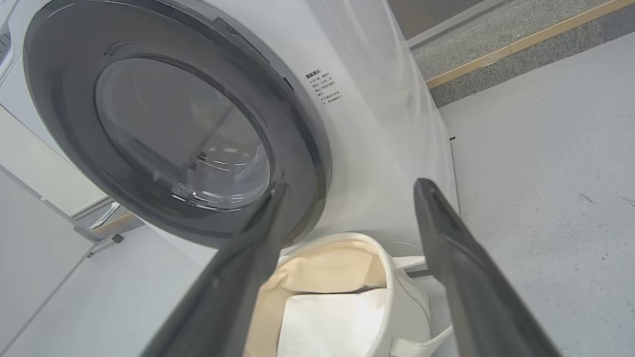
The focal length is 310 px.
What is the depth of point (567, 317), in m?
0.458
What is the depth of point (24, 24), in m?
0.422
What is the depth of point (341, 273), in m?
0.588
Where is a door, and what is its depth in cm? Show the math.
Location: (64, 93)
Endpoints: (46, 4), (308, 232)
Apparent size = √((308 − 46)² + (232 − 4)²) = 347 px
True size ≈ 46.7 cm
Depth = focal length × true size ÷ apparent size = 310 × 46.7 ÷ 347 = 41.7 cm
